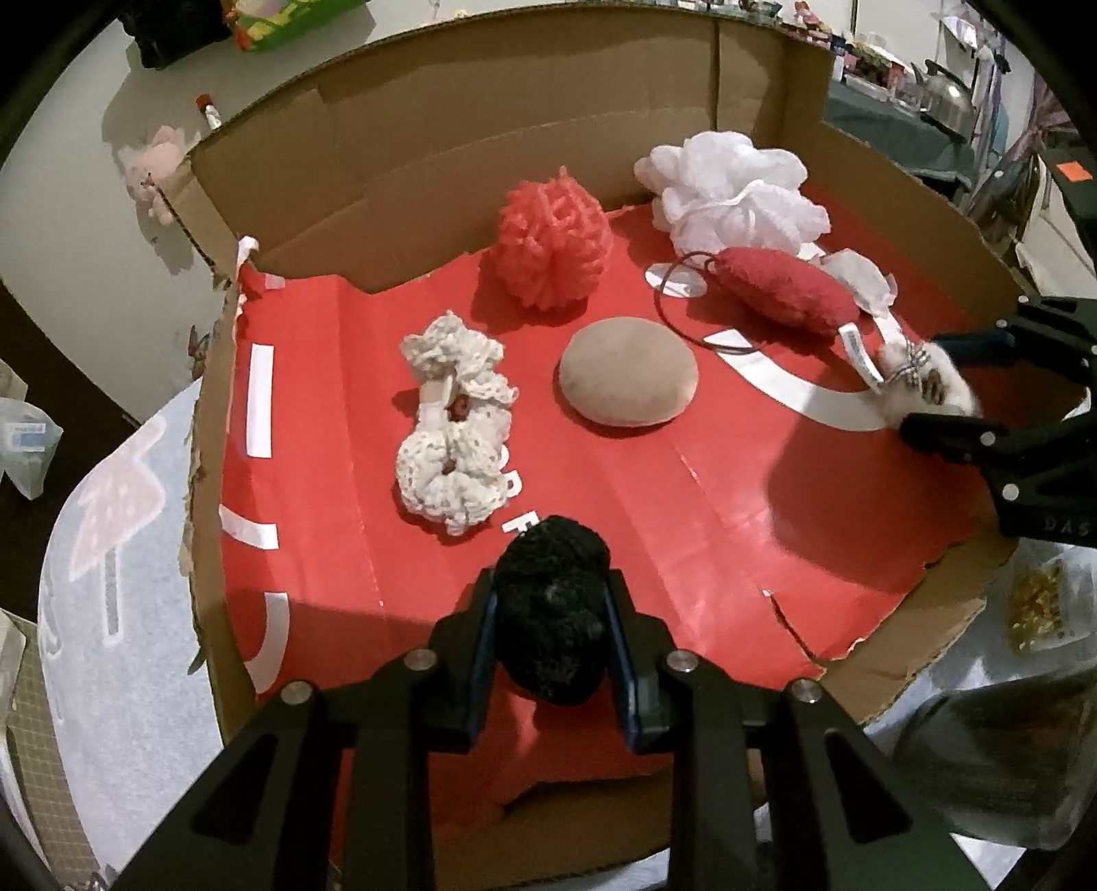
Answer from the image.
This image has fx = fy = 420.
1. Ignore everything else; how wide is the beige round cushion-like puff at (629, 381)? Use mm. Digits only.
54
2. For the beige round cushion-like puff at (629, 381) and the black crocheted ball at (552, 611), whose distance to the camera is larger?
beige round cushion-like puff
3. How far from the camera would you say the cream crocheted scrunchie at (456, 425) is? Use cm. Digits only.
13.0
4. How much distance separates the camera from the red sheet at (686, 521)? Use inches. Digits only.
5.4
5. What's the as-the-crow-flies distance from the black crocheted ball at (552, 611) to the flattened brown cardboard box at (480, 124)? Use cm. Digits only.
21.2
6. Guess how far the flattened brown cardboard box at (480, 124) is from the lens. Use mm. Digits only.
150
